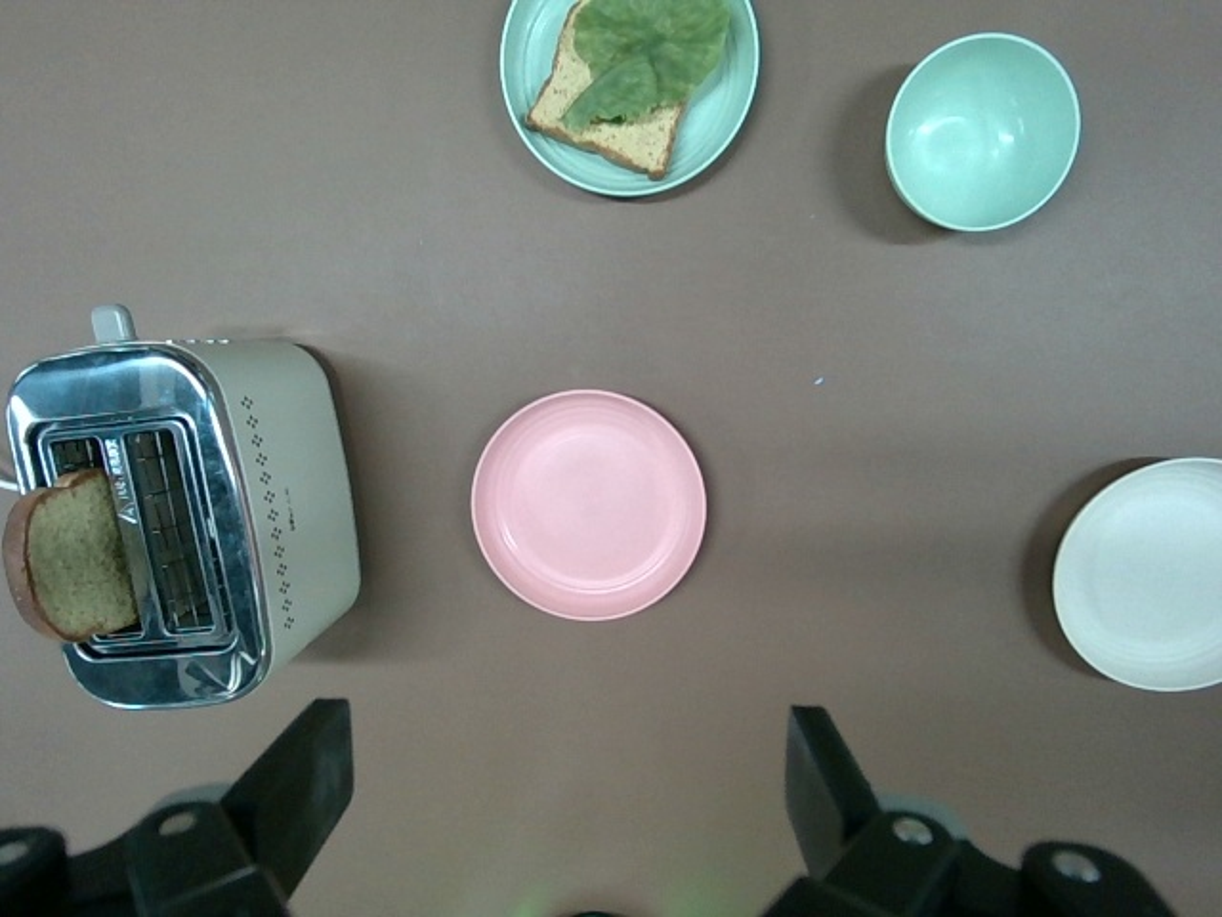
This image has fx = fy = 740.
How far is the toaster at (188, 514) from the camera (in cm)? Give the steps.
Actual size ≈ 25.0 cm
Edges: (157, 342), (222, 701)
Apparent size = √((222 - 157)² + (701 - 342)²) = 365 px
Depth = focal length · actual size / apparent size = 740 · 25.0 / 365 = 50.7 cm
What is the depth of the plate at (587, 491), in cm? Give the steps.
Actual size ≈ 20.0 cm
Edges: (472, 505), (705, 505)
Apparent size = 705 - 472 = 233 px
Depth = focal length · actual size / apparent size = 740 · 20.0 / 233 = 63.5 cm
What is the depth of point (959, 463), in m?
0.615
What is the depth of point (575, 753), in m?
0.683
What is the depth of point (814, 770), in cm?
12.8
